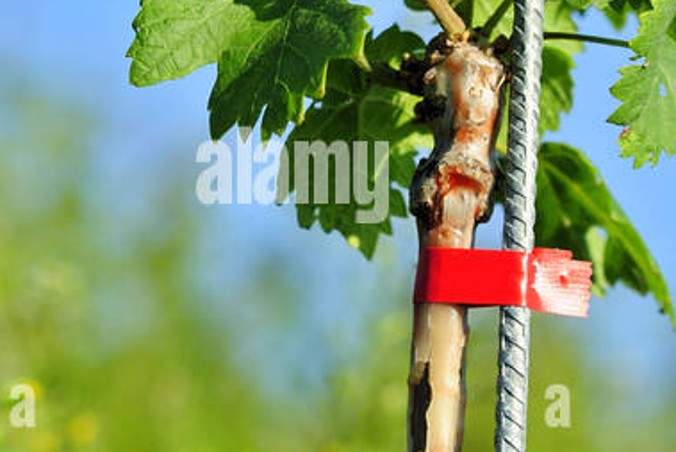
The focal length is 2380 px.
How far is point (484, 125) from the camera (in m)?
0.761
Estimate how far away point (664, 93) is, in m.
0.714
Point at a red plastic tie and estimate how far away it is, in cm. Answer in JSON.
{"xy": [507, 279], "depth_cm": 73.9}
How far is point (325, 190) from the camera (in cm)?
80.6
